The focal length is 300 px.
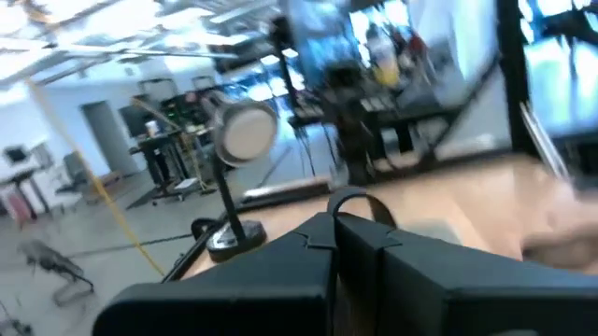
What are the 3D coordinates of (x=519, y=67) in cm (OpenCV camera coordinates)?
(44.2, -21.1, 60.8)

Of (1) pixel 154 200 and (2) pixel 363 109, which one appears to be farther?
(1) pixel 154 200

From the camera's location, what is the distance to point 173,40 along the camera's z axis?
15.420 ft

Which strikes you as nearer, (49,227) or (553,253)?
(553,253)

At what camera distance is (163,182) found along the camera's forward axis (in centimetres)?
434.7

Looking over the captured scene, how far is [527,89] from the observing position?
0.611 m

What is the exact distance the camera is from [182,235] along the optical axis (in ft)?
9.967

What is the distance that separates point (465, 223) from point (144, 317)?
540mm

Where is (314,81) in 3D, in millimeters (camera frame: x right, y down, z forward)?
(55, -378, 1274)

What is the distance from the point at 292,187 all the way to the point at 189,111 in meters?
3.918

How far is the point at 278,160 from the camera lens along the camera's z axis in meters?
3.889

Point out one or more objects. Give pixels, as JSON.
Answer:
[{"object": "band", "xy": [362, 200]}]

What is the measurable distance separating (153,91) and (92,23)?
1.222 m

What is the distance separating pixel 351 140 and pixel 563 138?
0.449 metres

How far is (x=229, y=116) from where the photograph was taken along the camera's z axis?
50.6cm

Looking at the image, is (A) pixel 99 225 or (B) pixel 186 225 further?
(A) pixel 99 225

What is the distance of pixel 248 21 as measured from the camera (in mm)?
4577

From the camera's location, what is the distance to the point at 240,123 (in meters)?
0.506
